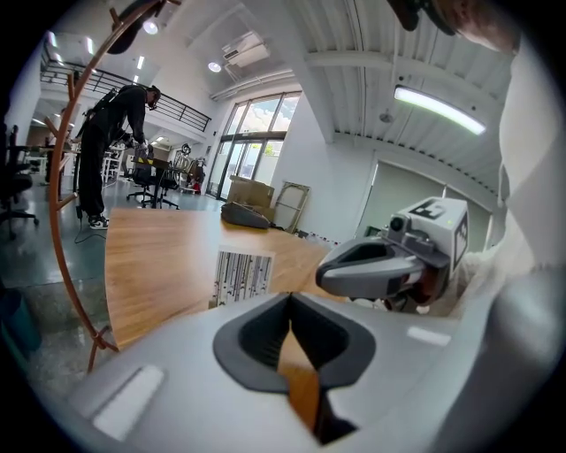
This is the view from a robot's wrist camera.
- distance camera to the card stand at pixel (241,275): 0.21 m
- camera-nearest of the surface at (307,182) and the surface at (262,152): the surface at (307,182)
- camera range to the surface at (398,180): 2.34 m
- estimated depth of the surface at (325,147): 2.83 m
